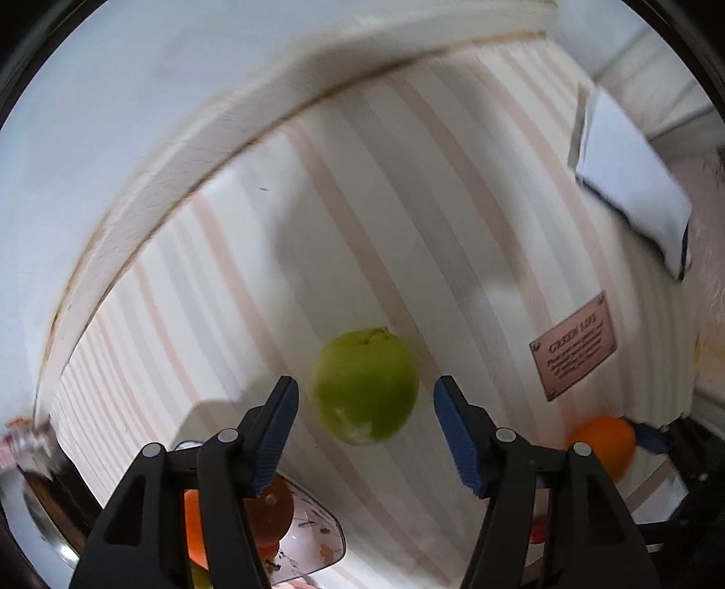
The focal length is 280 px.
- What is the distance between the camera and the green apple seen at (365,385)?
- About 10 centimeters
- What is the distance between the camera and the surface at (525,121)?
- About 13 centimeters
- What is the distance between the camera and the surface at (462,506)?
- About 17 centimeters
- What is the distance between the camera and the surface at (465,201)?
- About 14 centimeters
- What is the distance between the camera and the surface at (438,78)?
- About 13 centimeters
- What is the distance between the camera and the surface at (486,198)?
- About 14 centimeters
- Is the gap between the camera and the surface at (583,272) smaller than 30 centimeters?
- Yes
